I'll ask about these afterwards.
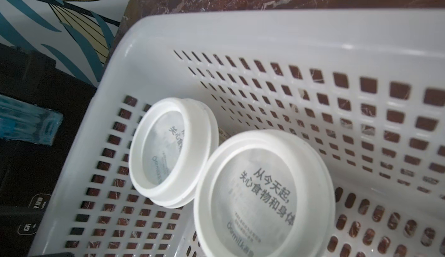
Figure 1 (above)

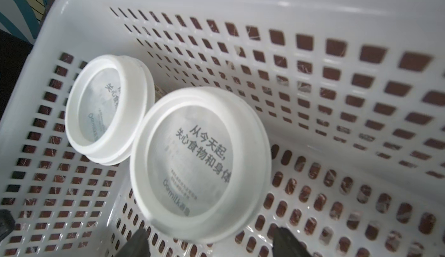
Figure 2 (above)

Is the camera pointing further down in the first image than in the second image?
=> no
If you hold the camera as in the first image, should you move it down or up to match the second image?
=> down
